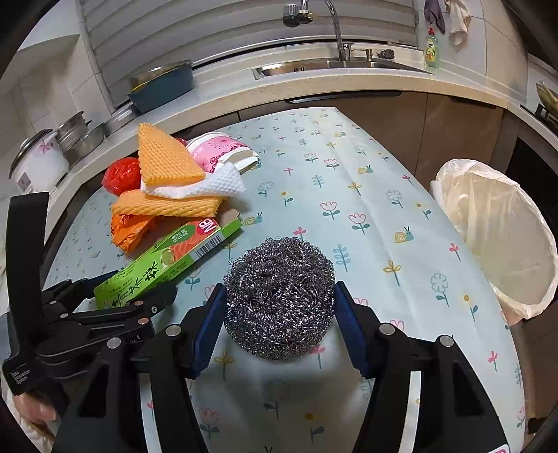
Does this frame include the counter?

Yes.

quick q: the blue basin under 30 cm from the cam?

No.

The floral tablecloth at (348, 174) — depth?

Roughly 22.2 cm.

